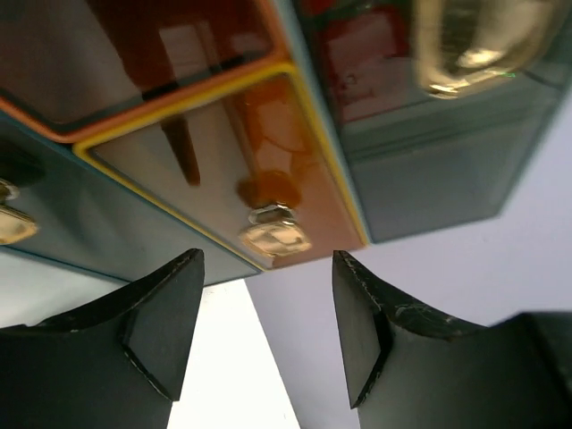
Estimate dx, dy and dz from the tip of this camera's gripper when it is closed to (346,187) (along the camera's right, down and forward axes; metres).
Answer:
(0.035, -0.030, 0.004)

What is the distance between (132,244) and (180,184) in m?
0.06

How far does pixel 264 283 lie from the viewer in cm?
47.7

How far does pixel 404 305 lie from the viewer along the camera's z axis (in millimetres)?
85

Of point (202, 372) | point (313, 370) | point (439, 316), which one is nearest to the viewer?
point (439, 316)

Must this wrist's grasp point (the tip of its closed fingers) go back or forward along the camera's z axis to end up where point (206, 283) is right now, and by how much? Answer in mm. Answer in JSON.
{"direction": "forward", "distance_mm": 96}

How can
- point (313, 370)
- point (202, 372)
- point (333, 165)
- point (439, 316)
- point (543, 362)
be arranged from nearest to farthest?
point (543, 362) < point (439, 316) < point (333, 165) < point (202, 372) < point (313, 370)

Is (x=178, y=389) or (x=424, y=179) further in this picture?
(x=424, y=179)

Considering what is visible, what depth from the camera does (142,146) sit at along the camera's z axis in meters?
0.11

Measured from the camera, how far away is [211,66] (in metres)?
0.09

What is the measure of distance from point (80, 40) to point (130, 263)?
143mm

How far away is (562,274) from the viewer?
0.41 meters

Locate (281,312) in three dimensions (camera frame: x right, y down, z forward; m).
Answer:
(0.004, 0.130, 0.484)

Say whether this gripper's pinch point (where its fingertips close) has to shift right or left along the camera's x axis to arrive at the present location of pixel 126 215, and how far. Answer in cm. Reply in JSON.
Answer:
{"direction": "left", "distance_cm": 5.9}

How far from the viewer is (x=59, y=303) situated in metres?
0.18

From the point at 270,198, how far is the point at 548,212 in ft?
1.31

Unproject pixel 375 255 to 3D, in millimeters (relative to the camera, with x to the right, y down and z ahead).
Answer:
(123, 48, 448)

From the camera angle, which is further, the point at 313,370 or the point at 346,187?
the point at 313,370

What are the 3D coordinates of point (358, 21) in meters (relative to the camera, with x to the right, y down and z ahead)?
(0.018, -0.045, 0.080)

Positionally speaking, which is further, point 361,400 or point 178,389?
point 178,389

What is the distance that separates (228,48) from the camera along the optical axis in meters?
0.08

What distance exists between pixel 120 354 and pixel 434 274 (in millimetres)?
437

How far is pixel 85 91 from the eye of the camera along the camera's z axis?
89 mm

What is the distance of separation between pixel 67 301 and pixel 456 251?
412mm

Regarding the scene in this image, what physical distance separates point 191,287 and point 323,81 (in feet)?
0.28

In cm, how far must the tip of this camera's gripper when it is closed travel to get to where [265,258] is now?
7.1

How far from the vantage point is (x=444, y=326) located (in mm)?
67
